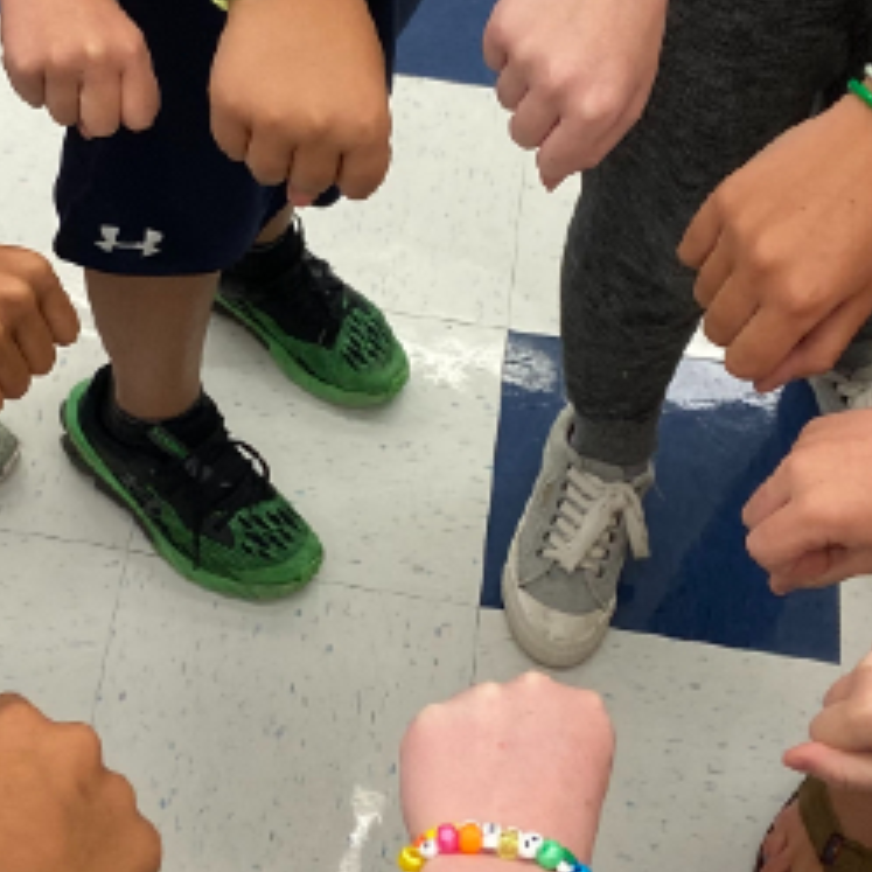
(1) What does the green sneaker seen at 197,495 measure across?
Solution: 0.3 feet
(2) how far the gray sneaker seen at 572,551 from the green sneaker seen at 197,495
Solution: 1.0 feet
(3) How far does the gray sneaker seen at 572,551 lie from the point of view of this shot?
Solution: 6.1 feet
